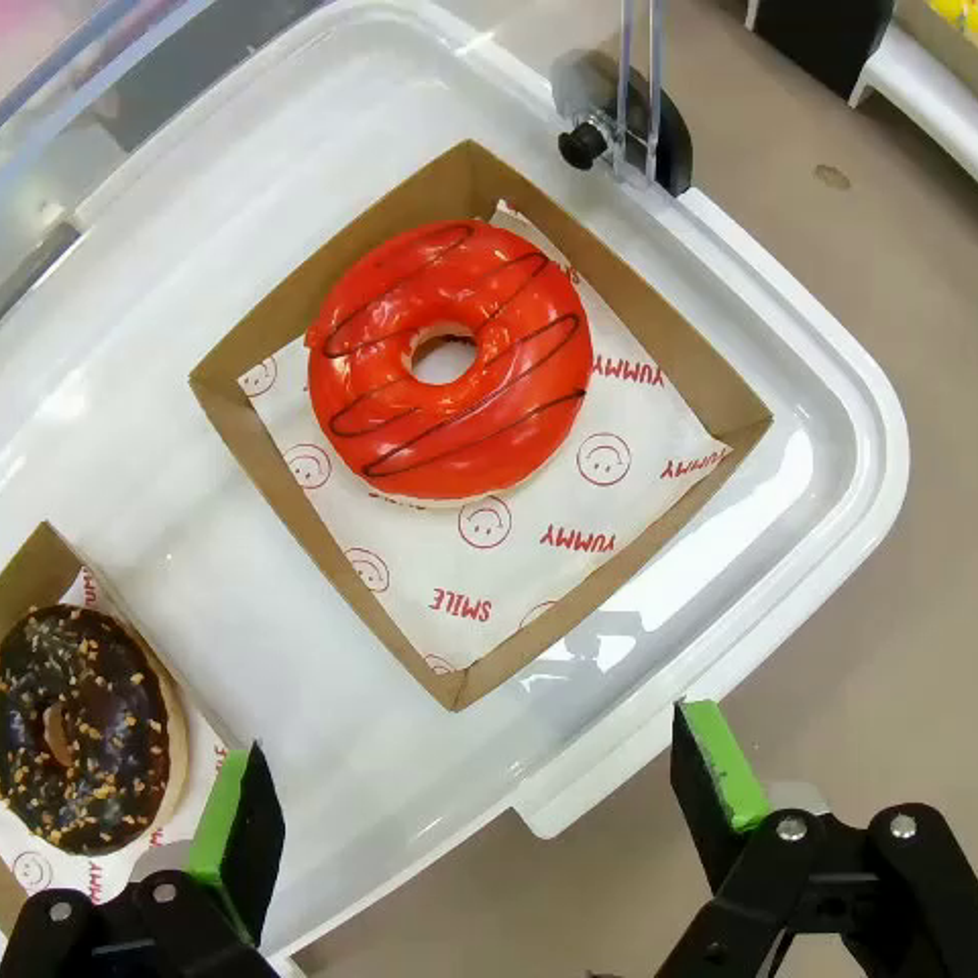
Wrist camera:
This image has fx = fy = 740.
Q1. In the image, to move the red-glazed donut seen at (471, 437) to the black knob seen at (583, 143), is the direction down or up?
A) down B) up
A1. B

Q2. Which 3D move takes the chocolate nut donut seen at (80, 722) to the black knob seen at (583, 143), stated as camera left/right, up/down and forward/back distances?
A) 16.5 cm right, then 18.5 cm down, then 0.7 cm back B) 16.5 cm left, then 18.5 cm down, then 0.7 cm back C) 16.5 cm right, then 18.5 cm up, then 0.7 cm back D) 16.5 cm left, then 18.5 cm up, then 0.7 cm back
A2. C

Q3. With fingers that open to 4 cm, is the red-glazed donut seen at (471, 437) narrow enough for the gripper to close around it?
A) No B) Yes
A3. A

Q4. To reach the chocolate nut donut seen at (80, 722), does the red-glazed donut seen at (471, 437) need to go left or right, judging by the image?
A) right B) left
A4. B

